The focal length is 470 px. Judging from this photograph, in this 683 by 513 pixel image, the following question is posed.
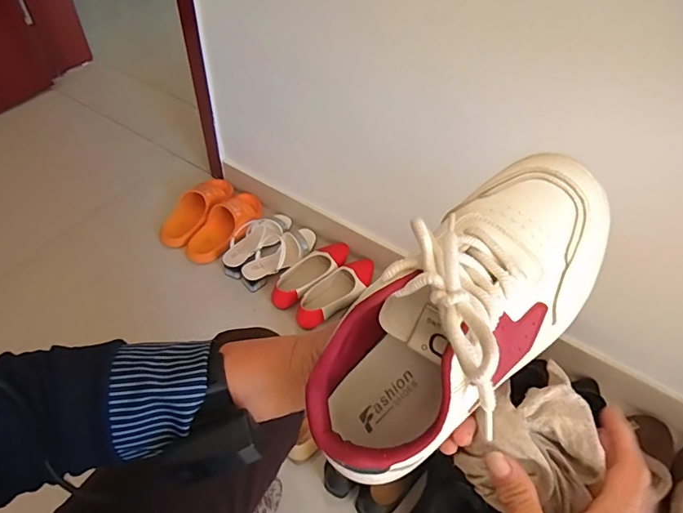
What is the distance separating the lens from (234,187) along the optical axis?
4.220 feet

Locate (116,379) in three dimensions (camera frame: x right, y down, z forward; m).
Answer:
(-0.170, 0.092, 0.339)

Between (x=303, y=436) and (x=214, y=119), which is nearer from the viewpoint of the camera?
(x=303, y=436)

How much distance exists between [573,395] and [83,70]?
1854 mm

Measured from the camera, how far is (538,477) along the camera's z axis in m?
0.32

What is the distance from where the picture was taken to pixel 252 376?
353 millimetres

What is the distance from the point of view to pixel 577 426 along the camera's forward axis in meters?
0.31

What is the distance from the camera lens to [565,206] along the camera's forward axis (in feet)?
0.97

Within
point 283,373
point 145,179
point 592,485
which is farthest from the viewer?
point 145,179

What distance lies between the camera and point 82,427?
0.33m

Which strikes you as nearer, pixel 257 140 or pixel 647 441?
pixel 647 441

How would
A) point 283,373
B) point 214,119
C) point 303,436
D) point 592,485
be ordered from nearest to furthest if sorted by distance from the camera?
point 592,485
point 283,373
point 303,436
point 214,119

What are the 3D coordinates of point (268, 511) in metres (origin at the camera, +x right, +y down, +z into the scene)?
(-0.131, 0.452, 0.816)

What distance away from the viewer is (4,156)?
49.81 inches

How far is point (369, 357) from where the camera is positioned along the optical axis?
0.33m

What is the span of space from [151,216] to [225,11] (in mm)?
578

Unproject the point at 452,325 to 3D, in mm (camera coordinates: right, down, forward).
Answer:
(57, 36, 247)

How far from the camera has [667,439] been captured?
3.178 feet

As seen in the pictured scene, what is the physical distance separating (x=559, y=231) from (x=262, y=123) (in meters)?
1.01

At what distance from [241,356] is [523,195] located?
232mm

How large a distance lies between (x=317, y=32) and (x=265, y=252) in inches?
20.60

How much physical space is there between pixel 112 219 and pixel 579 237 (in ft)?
4.06

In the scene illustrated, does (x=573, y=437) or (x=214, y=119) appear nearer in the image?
(x=573, y=437)
